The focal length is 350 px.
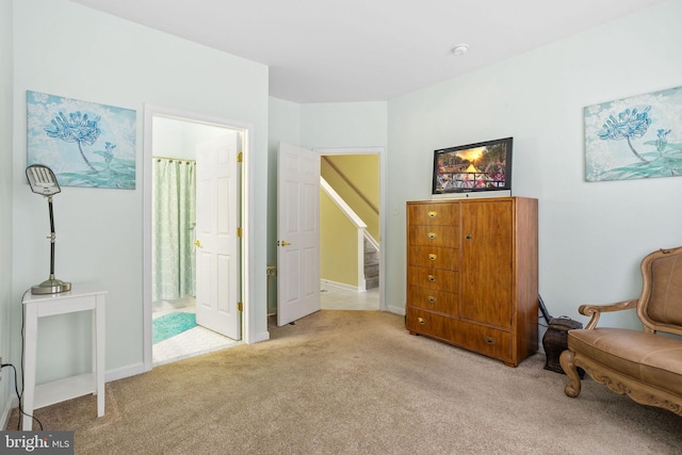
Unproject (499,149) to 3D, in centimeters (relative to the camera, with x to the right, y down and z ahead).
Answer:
(142, -70, 313)

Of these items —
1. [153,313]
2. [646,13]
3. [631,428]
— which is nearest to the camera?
[631,428]

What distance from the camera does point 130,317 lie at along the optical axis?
8.61 feet

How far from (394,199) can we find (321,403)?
275 centimetres

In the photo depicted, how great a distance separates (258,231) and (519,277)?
2320 millimetres

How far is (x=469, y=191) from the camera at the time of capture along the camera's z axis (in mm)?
3287

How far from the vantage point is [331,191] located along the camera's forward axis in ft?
19.6

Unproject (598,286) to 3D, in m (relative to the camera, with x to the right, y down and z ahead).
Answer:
(2.02, 0.46, 2.74)

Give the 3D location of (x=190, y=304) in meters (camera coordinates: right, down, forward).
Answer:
(-2.07, 1.05, 4.78)

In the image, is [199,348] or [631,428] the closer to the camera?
[631,428]

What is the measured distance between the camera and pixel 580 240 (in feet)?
9.28

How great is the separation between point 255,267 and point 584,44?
3.39m

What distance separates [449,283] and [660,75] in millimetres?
2149

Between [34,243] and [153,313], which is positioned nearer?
[34,243]

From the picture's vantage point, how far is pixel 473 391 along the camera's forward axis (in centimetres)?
236

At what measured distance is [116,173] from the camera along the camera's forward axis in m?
2.54

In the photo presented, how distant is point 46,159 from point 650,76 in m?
4.18

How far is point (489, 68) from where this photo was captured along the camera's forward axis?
3.41 m

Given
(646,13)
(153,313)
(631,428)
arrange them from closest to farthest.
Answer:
(631,428) < (646,13) < (153,313)

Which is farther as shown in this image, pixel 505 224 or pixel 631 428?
pixel 505 224

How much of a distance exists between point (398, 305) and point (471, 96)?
99.5 inches

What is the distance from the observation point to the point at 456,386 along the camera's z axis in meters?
2.43

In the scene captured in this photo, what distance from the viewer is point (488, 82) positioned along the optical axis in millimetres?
3426
